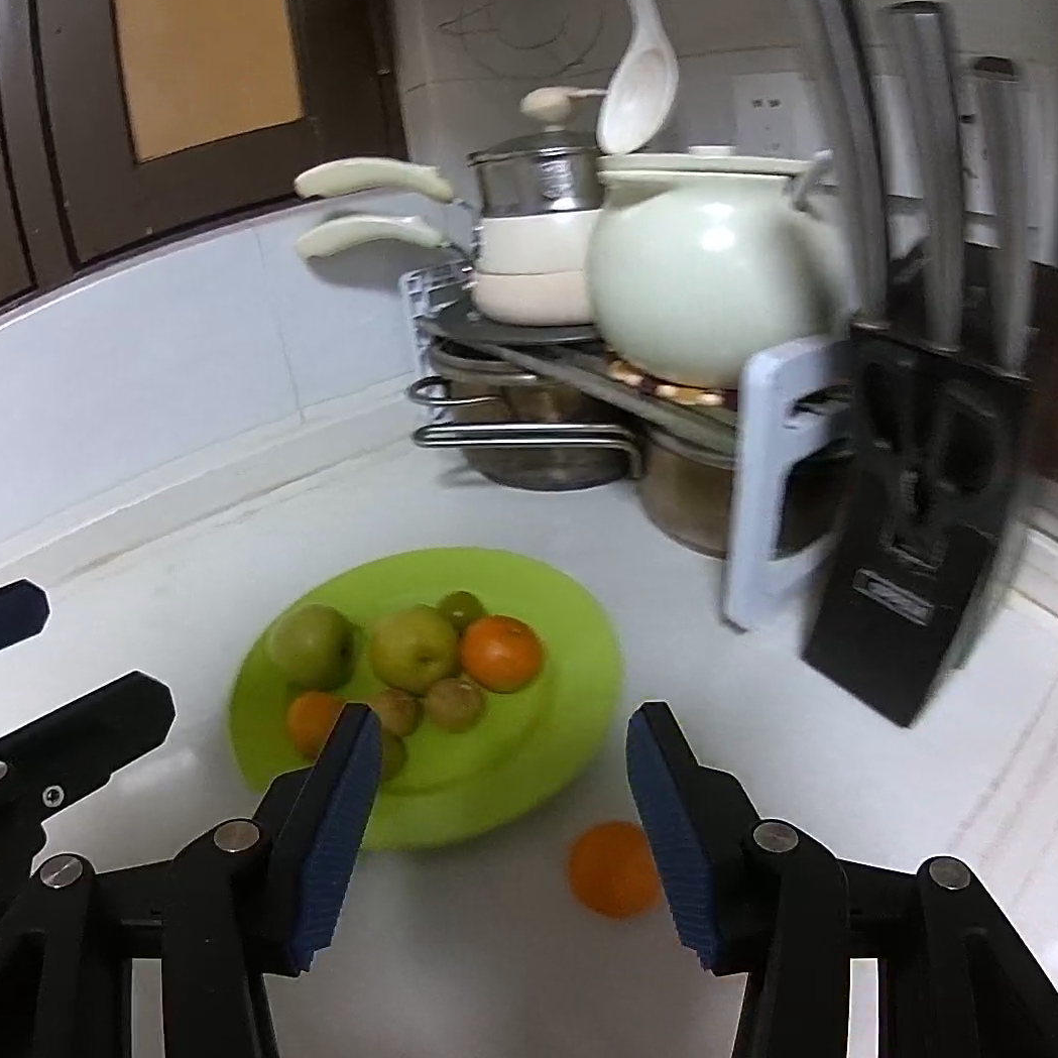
To set a block down between the green apple and the black knife block at pixel (924,502) in the image, which side of the black knife block at pixel (924,502) should it go on, right or left?
Answer:
Left
Which way should I push the black knife block at pixel (924,502) to get it closer to the green apple: left or right, from the camera's view?
Answer:
Left
If a robot cleared objects in order of distance from the camera, farthest first, would the loose orange at pixel (614,866) be cleared before the green apple?
Answer:
No
If both were identical tools, which would look larger to this wrist camera, the green apple or the loose orange at pixel (614,866)?
Answer:
The loose orange
